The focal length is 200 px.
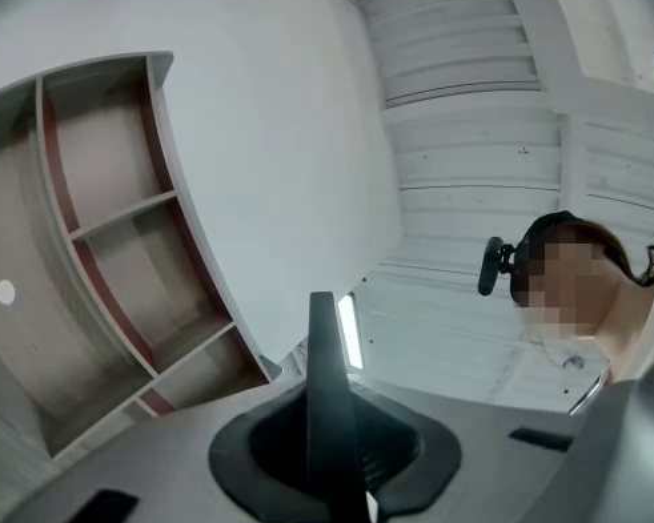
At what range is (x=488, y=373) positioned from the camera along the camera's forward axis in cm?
166.7

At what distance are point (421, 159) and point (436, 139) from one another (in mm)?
185

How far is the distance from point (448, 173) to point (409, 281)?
1.03m

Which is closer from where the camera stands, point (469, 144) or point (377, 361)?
point (469, 144)

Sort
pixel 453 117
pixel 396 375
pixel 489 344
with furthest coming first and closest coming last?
pixel 396 375, pixel 489 344, pixel 453 117

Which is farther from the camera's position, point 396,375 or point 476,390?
point 396,375

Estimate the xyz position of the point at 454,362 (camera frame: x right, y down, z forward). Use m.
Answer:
(1.464, 1.131, 1.903)

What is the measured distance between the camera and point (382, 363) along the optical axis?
2631mm

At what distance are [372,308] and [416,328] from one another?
1.829 feet

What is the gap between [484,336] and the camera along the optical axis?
1.59m

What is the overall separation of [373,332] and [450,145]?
7.161ft

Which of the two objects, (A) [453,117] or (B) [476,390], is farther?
(B) [476,390]

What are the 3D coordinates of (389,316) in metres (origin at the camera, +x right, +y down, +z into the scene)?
(0.727, 0.627, 2.219)

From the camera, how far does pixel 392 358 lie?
2.48 m

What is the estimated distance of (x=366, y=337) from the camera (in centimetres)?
260.4

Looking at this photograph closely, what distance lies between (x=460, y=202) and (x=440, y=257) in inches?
19.40

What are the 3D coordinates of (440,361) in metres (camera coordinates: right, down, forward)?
(1.340, 1.158, 2.021)

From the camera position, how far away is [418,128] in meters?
1.30

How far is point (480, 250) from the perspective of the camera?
138.8 centimetres

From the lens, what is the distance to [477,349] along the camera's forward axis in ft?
5.50

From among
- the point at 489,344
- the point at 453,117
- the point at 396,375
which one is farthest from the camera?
the point at 396,375

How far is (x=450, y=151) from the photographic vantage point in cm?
123.7

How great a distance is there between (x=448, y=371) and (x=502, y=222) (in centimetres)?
180.7
